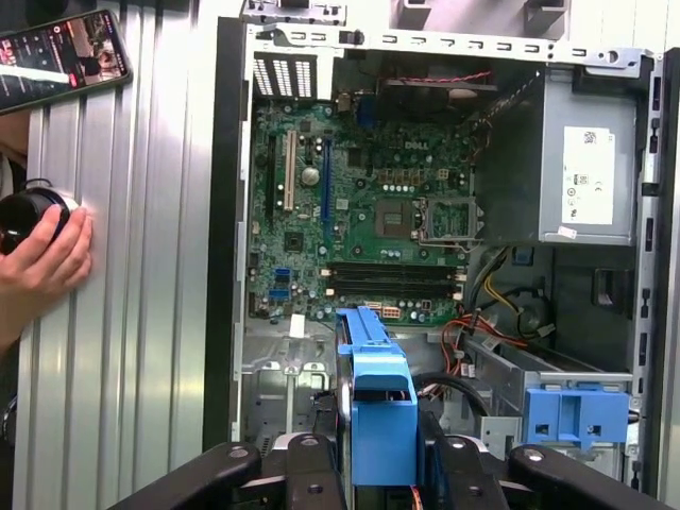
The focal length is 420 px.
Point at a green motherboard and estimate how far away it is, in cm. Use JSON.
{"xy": [361, 223], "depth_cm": 47.3}
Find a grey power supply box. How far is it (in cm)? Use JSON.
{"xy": [579, 180], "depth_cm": 33.8}
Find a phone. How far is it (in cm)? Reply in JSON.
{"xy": [63, 52], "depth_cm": 46.1}
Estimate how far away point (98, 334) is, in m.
0.477
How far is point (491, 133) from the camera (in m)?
0.444
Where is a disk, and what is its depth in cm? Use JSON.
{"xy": [376, 409], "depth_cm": 13.3}
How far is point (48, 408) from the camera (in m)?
0.473
